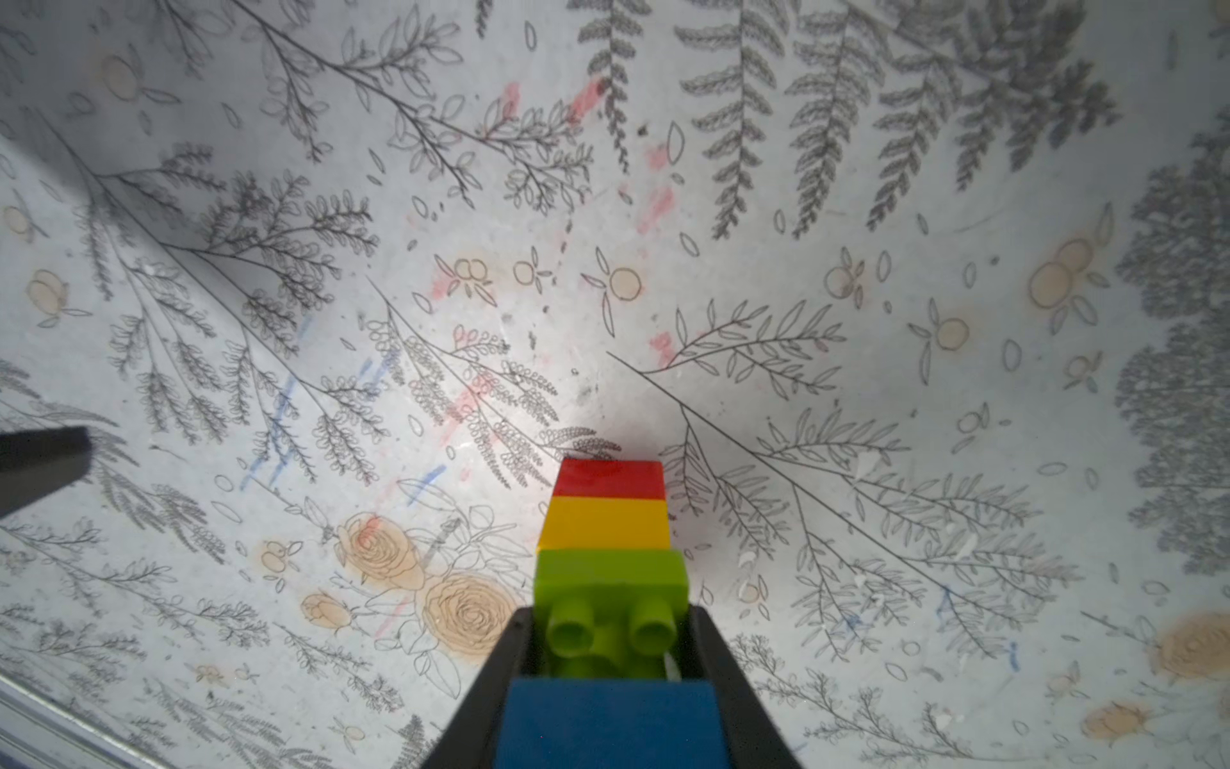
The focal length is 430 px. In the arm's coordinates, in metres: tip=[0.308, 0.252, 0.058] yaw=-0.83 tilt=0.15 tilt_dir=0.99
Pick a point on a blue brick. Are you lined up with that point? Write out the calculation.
Blue brick: at (610, 722)
Where the gripper would land: (611, 629)
Error right in the image ≈ 0.000 m
Error up in the image ≈ 0.013 m, ignoring height (the point only appears below the landing spot because of the viewpoint)
Image right, in the arm's axes = (cos(yaw), sin(yaw)) = (cos(-0.83), sin(-0.83)) = (0.675, -0.738)
Image up, in the arm's axes = (-sin(yaw), cos(yaw)) = (0.738, 0.675)
Move = error right × image right + error up × image up = 0.000 × (0.675, -0.738) + 0.013 × (0.738, 0.675) = (0.010, 0.009) m
New position = tip + move = (0.308, 0.252) + (0.010, 0.009) = (0.318, 0.261) m
Length of the move = √(0.010² + 0.009²) = 0.013 m
Lined up (within 0.02 m)? 0.013 < 0.02, so yes
